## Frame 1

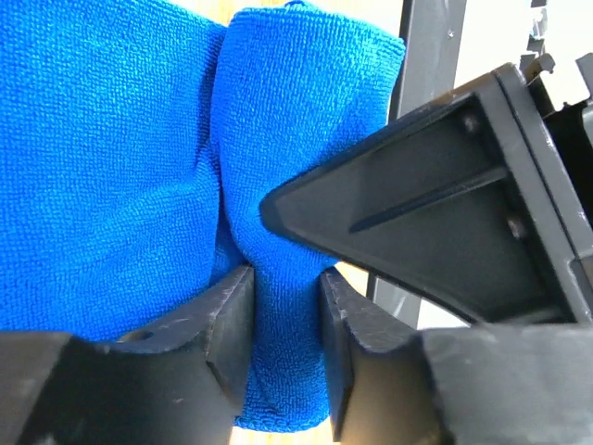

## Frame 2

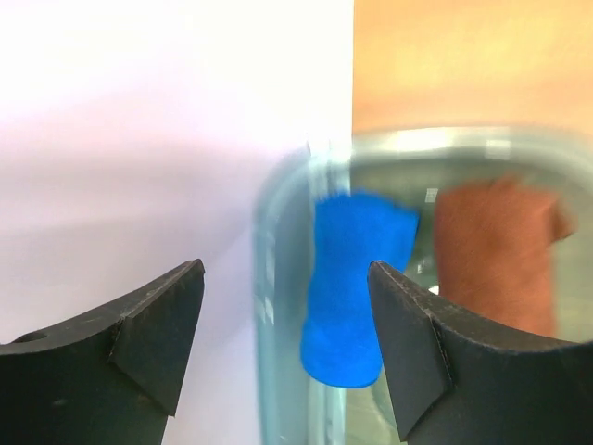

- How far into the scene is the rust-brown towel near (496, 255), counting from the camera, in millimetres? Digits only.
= 234
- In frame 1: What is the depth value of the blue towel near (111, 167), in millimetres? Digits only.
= 107
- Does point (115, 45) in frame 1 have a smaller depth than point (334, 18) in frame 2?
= yes
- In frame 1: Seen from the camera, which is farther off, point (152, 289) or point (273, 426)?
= point (273, 426)
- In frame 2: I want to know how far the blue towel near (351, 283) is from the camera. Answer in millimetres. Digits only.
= 303
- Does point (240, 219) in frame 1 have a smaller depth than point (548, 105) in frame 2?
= yes
